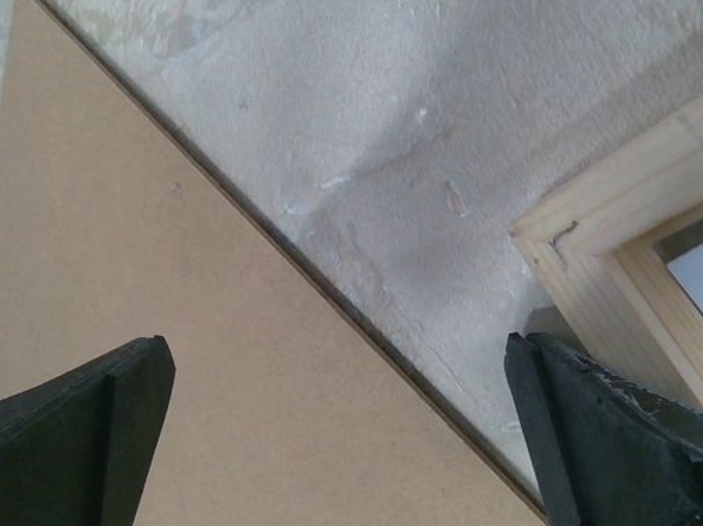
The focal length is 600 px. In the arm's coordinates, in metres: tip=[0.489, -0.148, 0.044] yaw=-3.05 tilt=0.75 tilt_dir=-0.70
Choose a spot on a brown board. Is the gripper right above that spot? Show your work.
Brown board: at (320, 478)
Spot straight below the gripper: (403, 307)
Error right in the image ≈ -0.032 m
Error up in the image ≈ -0.075 m
Image right, in the arm's axes = (cos(yaw), sin(yaw)) = (cos(-3.05), sin(-3.05)) = (-0.996, -0.091)
Image up, in the arm's axes = (-sin(yaw), cos(yaw)) = (0.091, -0.996)
Move = error right × image right + error up × image up = -0.032 × (-0.996, -0.091) + (-0.075) × (0.091, -0.996) = (0.025, 0.078) m
New position = tip + move = (0.489, -0.148) + (0.025, 0.078) = (0.514, -0.070) m
Distance to move = √(0.025² + 0.078²) = 0.082 m
Lined up (within 0.02 m)? 0.082 ≥ 0.02, so no
